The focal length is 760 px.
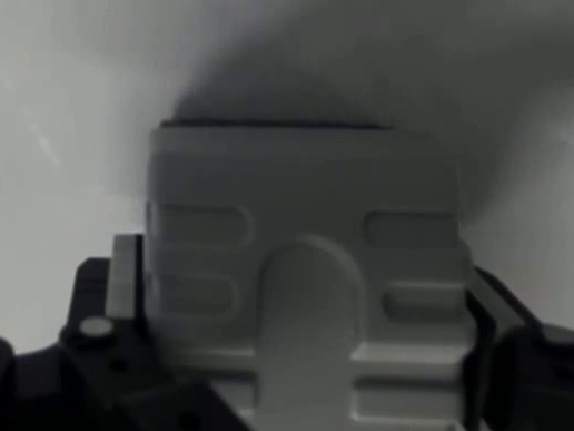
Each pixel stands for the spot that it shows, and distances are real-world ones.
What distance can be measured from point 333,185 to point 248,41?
0.142 ft

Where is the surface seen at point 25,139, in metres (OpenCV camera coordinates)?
(-0.058, -0.017, 0.162)

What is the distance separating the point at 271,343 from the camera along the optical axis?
0.13 meters

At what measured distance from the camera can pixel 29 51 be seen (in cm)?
15.4

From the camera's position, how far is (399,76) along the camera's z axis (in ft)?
0.55

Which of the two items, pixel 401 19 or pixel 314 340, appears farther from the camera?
pixel 401 19

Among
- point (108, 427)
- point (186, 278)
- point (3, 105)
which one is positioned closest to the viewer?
point (108, 427)

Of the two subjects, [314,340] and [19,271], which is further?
[19,271]

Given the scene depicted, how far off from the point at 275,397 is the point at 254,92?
0.07 m

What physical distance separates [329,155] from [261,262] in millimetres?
22

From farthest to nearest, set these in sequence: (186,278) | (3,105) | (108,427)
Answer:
(3,105), (186,278), (108,427)

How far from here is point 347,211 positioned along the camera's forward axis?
0.444 ft

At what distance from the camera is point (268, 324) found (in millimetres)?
132

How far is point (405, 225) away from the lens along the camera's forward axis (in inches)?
5.40

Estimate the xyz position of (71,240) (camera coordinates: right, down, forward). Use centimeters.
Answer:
(-5.0, 0.6, 17.3)

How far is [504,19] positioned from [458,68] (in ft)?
0.04

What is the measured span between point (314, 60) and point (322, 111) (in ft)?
0.04

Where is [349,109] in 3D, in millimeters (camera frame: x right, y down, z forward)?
(13, -23, 170)

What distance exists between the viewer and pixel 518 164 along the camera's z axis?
0.593ft

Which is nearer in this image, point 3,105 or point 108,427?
point 108,427

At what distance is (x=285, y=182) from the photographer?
134 mm

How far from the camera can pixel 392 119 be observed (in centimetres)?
17.2
